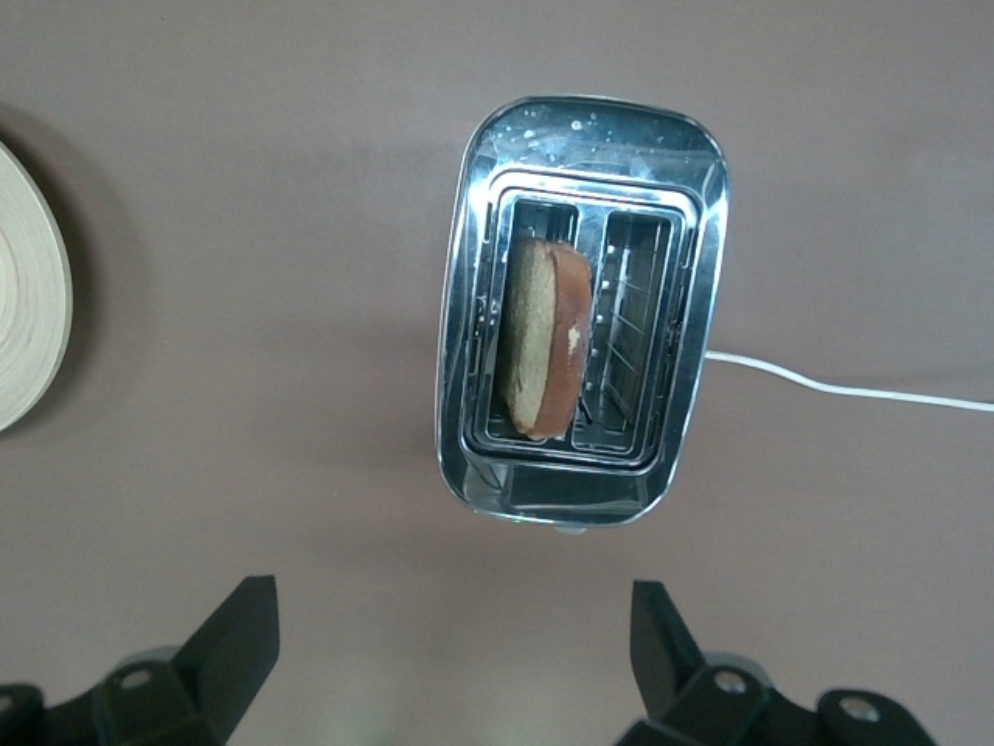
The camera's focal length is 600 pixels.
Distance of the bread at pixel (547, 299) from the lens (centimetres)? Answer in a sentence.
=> The bread at pixel (547, 299) appears at a camera distance of 31.0cm.
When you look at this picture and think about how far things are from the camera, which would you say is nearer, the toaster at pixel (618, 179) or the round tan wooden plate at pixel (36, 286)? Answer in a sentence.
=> In the depth comparison of the toaster at pixel (618, 179) and the round tan wooden plate at pixel (36, 286), the closer one is the toaster.
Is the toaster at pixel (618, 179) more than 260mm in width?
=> no
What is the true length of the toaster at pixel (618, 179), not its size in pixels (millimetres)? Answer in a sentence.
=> Measured along its longest side, the toaster at pixel (618, 179) is about 245mm.
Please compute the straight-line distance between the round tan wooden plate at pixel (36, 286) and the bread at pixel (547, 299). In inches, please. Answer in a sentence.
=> The round tan wooden plate at pixel (36, 286) and the bread at pixel (547, 299) sit about 17.1in from each other.
